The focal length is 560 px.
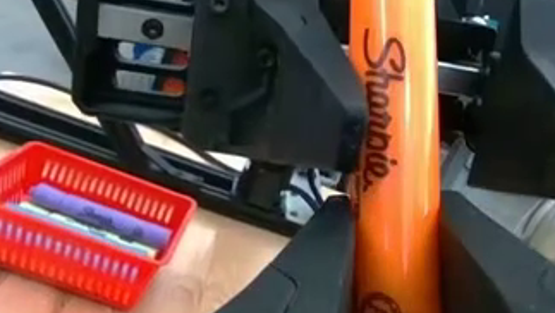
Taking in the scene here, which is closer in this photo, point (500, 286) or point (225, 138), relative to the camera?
point (500, 286)

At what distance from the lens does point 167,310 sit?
1.490ft

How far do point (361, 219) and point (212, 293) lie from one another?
1.374 feet

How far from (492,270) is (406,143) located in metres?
0.03

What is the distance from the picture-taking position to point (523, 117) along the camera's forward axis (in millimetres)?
135

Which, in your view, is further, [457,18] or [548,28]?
[457,18]

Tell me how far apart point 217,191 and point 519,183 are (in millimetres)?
512

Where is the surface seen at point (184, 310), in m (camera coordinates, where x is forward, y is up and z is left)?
(0.461, -0.122, 0.073)

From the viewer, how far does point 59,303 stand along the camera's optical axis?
42.0 cm

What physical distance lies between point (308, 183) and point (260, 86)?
0.54m

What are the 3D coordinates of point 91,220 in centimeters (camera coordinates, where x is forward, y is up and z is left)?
(48.3, -5.3, 15.3)

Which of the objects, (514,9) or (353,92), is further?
(514,9)

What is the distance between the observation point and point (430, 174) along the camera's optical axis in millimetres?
93

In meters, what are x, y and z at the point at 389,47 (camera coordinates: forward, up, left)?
(0.096, 0.019, -0.020)

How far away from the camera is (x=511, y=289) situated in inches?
2.60

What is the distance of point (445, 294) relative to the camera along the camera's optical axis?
0.09m

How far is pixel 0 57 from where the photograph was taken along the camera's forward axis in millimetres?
2891

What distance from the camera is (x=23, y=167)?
48.1 cm

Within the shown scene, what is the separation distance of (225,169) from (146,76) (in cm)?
51.4

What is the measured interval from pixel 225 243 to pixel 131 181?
0.12 meters

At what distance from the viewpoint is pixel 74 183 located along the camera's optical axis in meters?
0.51

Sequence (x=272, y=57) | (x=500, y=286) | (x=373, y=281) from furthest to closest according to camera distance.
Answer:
(x=272, y=57) > (x=373, y=281) > (x=500, y=286)

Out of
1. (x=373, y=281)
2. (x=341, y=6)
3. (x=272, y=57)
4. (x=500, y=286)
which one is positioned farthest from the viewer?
(x=341, y=6)
